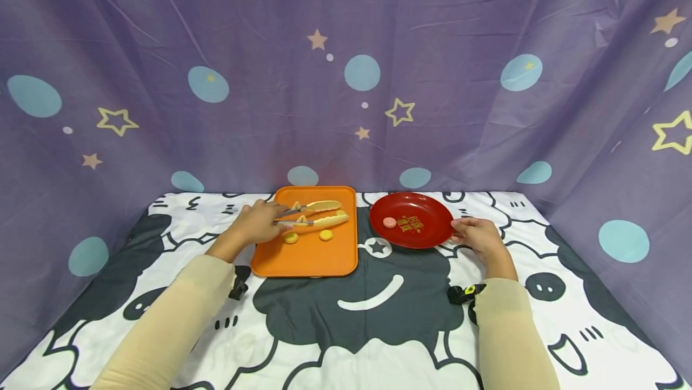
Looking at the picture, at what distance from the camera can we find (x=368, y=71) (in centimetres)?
50.7

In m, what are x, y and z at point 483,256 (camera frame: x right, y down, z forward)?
(0.252, 0.132, 0.499)

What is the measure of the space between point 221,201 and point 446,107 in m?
0.615

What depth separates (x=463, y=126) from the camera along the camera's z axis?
1.959ft

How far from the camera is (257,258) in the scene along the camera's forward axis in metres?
0.544

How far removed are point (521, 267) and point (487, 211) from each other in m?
0.179

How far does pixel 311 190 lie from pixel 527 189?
60.1 centimetres

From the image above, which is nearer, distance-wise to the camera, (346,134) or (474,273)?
(474,273)

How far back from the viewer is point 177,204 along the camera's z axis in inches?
26.74

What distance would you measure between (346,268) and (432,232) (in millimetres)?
227

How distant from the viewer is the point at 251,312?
45.5cm

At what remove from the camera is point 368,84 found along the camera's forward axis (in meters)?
0.528

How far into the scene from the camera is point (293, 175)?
70.0 centimetres

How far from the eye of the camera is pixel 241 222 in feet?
1.580

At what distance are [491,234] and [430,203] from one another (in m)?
0.166

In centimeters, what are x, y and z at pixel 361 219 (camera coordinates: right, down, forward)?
(2.1, 6.6, 64.1)

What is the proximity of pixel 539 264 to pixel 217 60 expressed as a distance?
77.5 centimetres

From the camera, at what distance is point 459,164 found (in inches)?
26.07

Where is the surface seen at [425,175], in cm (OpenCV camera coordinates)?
(19.7, -5.9, 70.1)

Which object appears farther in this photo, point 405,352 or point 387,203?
point 387,203

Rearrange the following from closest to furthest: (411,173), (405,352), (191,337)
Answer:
(191,337)
(405,352)
(411,173)

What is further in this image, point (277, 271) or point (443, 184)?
point (443, 184)

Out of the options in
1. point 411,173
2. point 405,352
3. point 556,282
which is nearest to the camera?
point 405,352
